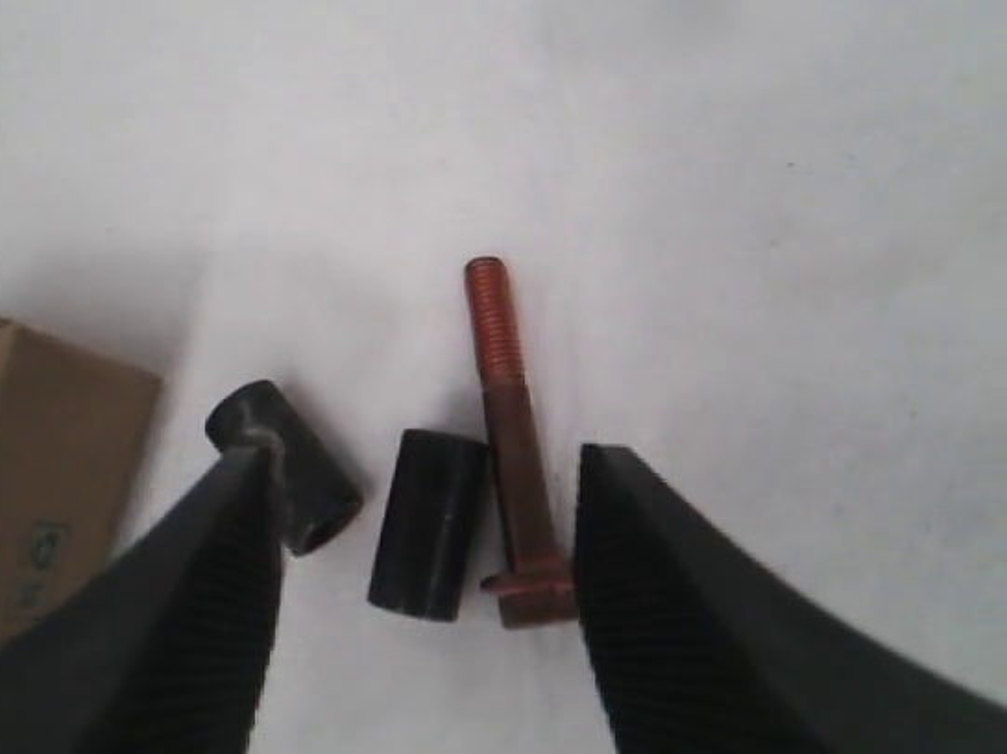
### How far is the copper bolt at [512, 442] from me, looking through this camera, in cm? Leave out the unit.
18.6

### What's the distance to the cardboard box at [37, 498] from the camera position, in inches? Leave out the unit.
7.1

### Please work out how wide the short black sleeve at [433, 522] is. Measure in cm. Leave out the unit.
1.9

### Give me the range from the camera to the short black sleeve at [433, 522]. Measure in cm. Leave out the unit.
18.0

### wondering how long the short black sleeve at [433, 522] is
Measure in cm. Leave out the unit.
3.6

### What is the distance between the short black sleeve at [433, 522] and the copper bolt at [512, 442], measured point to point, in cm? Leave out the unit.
2.3

